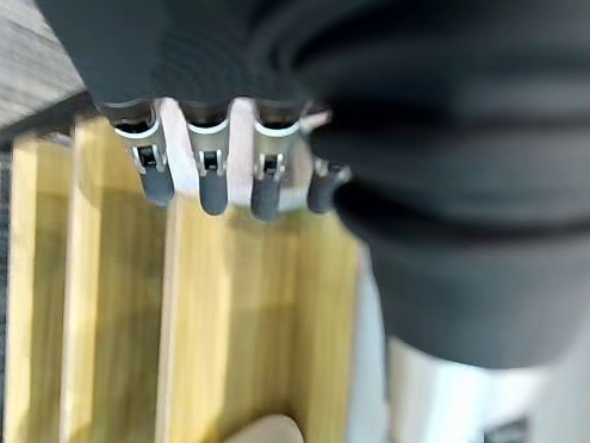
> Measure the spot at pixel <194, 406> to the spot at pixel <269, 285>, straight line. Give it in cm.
16.6 cm
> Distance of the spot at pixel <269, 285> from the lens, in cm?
45.8 cm
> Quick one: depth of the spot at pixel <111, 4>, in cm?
6.3 cm
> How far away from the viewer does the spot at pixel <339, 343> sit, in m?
0.464 m
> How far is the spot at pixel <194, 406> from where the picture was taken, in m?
0.349 m
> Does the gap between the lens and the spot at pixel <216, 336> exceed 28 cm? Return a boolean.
true
